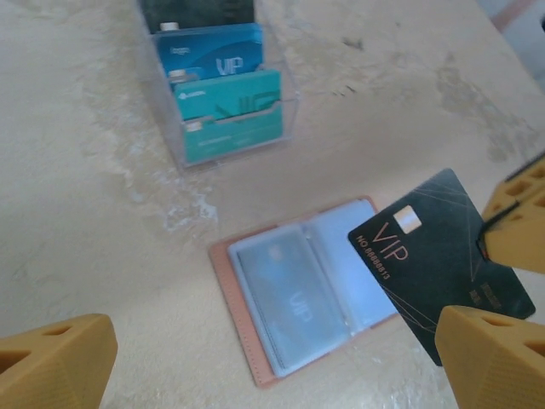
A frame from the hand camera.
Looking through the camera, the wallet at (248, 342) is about 22.9 centimetres away.
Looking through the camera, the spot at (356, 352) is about 25.4 centimetres away.
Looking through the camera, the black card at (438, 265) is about 15.1 centimetres away.
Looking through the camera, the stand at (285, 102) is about 27.5 centimetres away.
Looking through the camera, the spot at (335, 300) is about 25.5 centimetres away.
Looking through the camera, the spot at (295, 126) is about 31.8 centimetres away.
